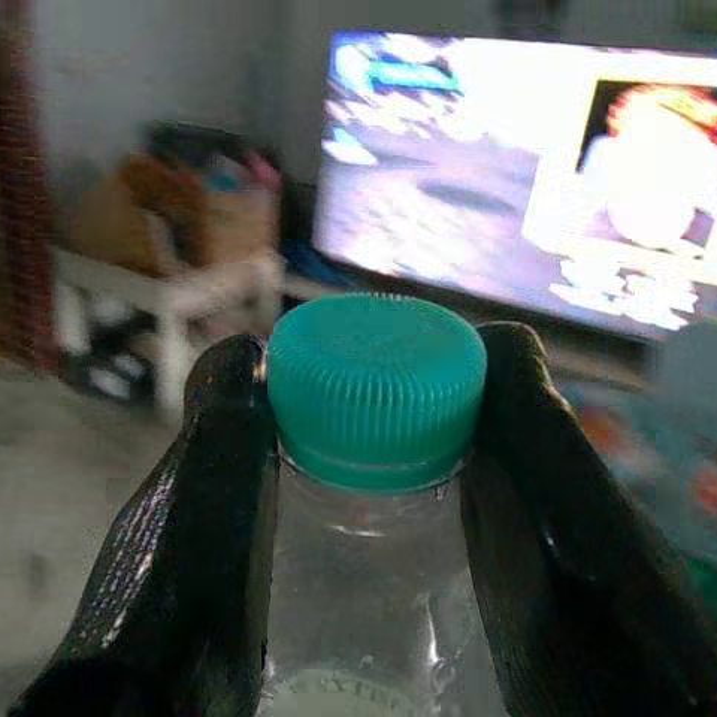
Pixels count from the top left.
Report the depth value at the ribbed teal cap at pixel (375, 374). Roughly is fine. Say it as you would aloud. three inches
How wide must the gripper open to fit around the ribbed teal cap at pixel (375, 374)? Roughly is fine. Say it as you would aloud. one inch
